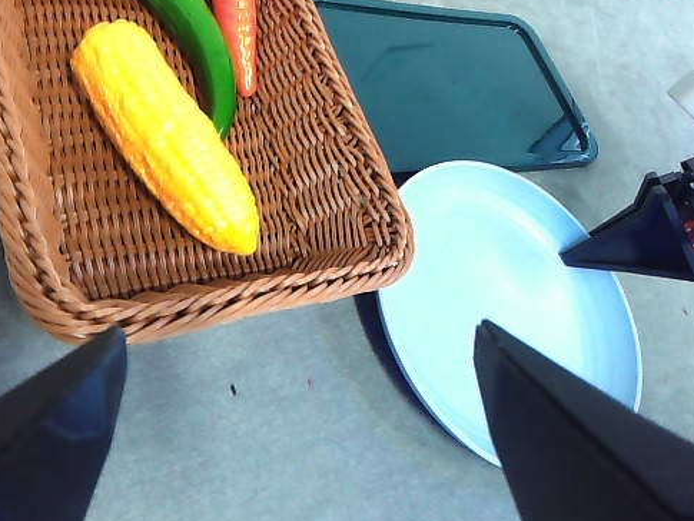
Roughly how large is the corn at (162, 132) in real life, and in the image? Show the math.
True span ≈ 13.7 cm
Opposite edges: (89, 29), (249, 254)
Apparent span = √((249 - 89)² + (254 - 29)²) = 276 px
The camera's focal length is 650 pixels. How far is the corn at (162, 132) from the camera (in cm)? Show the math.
Depth = focal length · true span / apparent span = 650 · 13.7 / 276 = 32.3 cm
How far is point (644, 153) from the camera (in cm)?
62.3
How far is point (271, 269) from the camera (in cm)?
35.6
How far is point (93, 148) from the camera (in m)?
0.35
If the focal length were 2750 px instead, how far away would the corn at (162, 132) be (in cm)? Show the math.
Depth = focal length · true span / apparent span = 2750 · 13.7 / 276 = 136.5 cm
